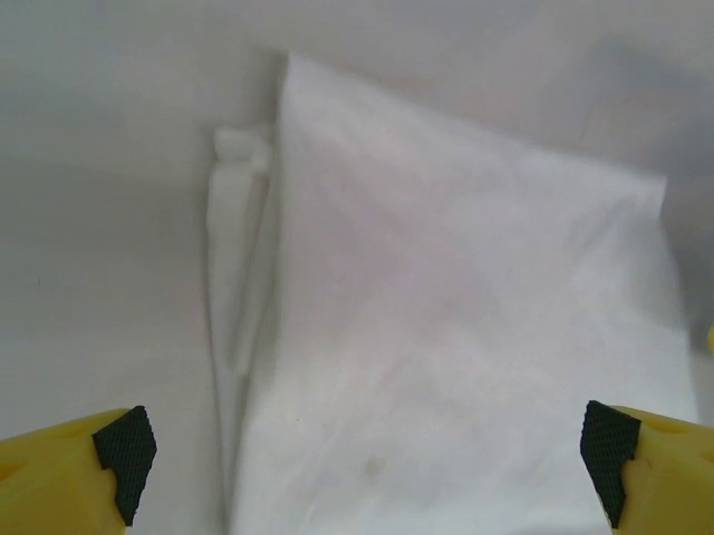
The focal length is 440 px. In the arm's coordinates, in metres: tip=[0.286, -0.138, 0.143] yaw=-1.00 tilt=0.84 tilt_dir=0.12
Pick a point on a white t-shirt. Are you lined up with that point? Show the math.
White t-shirt: at (469, 334)
Going straight down, the gripper lands at: (248, 413)
Error right in the picture ~ 0.127 m
Error up in the picture ~ 0.042 m
Picture right, in the arm's axes = (cos(yaw), sin(yaw)) = (cos(-1.00), sin(-1.00)) = (0.540, -0.841)
Picture up, in the arm's axes = (-sin(yaw), cos(yaw)) = (0.841, 0.540)
Move = error right * picture right + error up * picture up = 0.127 * (0.540, -0.841) + 0.042 * (0.841, 0.540) = (0.104, -0.084) m
Goal = tip + move = (0.286, -0.138) + (0.104, -0.084) = (0.390, -0.222) m
Length of the move = sqrt(0.104**2 + (-0.084)**2) = 0.134 m
Lined up (within 0.02 m)? 0.134 >= 0.02, so no
